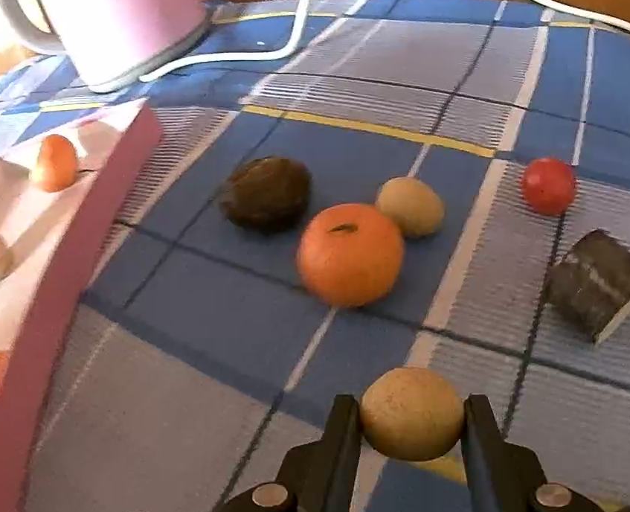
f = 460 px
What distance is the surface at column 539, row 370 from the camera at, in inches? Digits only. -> 5.5
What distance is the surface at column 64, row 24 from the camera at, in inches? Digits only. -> 13.8
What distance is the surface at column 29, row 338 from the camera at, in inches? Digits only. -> 6.8
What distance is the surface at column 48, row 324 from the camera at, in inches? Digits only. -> 7.3
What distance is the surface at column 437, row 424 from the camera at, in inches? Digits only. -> 3.9
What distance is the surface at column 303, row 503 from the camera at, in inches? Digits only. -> 2.9
